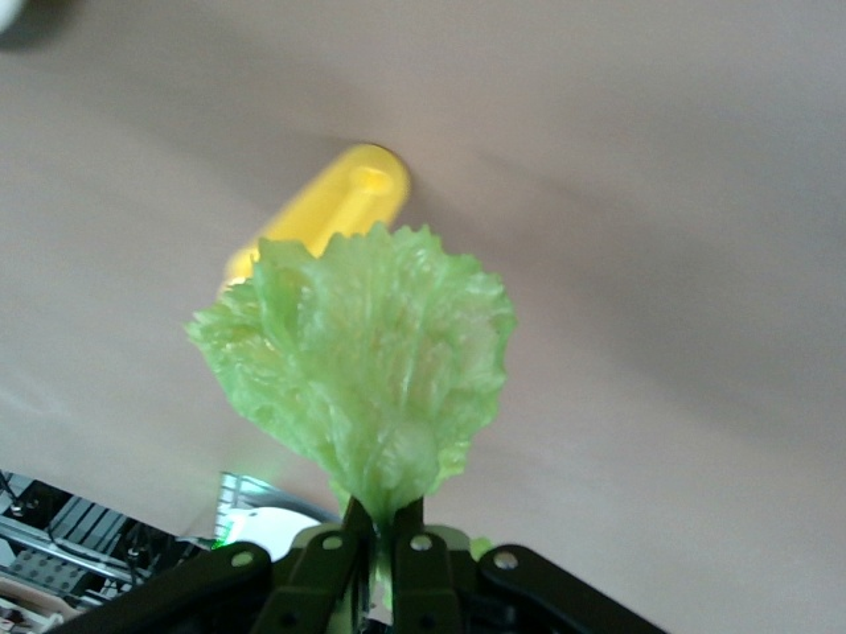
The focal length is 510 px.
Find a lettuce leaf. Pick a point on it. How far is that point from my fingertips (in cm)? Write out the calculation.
Where the fingertips would meet: at (392, 505), depth ≈ 16.4 cm
Lettuce leaf: at (360, 350), depth ≈ 13.5 cm
Forward = object depth - fingertip depth = 13.5 - 16.4 = -2.9 cm
Right of the fingertips ≈ -0.7 cm
Down from the fingertips ≈ -5.2 cm
Total distance = √(forward² + right² + down²) = √((-2.9)² + (-0.7)² + (-5.2)²) = 6.0 cm
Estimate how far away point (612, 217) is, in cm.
30.7
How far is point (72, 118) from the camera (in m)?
0.358
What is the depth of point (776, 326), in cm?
32.5
